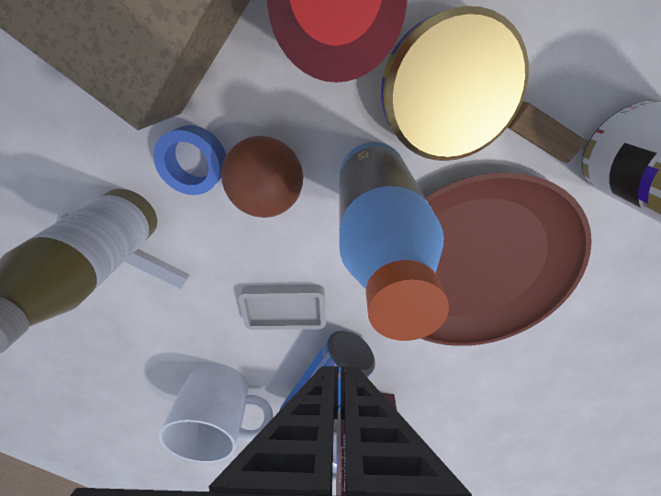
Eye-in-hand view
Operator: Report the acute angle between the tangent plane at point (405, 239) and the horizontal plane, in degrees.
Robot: 68 degrees
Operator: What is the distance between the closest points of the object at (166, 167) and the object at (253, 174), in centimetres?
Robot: 0.7 cm
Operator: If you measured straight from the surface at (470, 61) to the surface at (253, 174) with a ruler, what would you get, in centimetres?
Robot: 14.3 cm
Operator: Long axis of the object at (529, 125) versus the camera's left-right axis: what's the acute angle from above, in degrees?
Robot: 27 degrees
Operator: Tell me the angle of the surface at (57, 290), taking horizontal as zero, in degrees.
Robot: 69 degrees
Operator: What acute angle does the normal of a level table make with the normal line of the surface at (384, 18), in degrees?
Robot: 57 degrees
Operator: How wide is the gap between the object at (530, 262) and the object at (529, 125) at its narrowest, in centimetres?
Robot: 1.5 cm
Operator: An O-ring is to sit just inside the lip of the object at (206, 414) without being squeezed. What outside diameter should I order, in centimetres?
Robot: 7.1 cm
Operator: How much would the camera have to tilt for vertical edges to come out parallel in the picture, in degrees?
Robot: 59 degrees
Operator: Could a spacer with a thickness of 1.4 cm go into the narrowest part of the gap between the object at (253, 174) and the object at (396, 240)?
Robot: Yes
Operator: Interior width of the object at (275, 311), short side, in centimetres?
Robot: 3.6 cm
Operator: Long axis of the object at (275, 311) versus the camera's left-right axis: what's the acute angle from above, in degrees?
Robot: 2 degrees
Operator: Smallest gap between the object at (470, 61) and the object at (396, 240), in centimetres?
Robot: 0.8 cm
